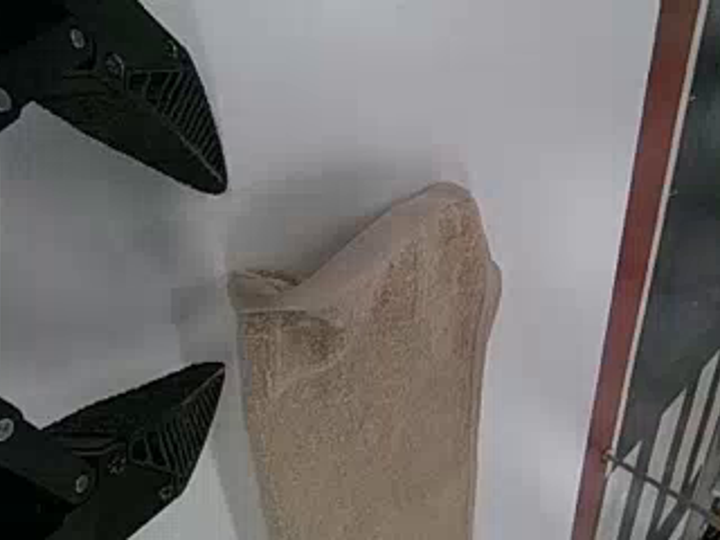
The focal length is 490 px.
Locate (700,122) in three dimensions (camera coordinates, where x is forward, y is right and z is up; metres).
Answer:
(2.583, 1.941, 0.842)

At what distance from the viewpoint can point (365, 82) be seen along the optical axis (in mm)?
223

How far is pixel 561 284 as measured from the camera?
15.58 inches

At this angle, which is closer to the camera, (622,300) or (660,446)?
(622,300)

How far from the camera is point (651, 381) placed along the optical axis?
3.403 meters

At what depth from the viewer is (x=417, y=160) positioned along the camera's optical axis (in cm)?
25.6

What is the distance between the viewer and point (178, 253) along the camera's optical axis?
0.194 meters

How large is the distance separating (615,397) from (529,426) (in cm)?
304.1

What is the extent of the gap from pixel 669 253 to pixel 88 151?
3.360 metres

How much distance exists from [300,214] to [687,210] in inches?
132.56

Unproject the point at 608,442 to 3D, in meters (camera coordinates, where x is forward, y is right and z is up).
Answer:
(3.173, 1.699, -1.179)

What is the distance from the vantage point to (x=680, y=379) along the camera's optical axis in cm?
393.2

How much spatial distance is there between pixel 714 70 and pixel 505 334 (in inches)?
120.68

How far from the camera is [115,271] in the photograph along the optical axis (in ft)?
0.599

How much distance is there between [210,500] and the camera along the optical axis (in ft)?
0.779

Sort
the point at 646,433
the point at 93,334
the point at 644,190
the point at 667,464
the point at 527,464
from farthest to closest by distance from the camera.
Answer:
the point at 667,464 → the point at 646,433 → the point at 644,190 → the point at 527,464 → the point at 93,334

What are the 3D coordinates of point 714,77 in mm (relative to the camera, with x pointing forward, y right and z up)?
(2535, 1990, 1084)

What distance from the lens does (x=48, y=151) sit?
6.30 inches

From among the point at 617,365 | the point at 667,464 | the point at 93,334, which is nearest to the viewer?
the point at 93,334

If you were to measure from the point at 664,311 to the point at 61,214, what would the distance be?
12.176 feet

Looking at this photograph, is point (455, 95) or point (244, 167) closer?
point (244, 167)

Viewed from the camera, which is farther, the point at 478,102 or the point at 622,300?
the point at 622,300

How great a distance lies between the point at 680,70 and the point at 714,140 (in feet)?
2.886
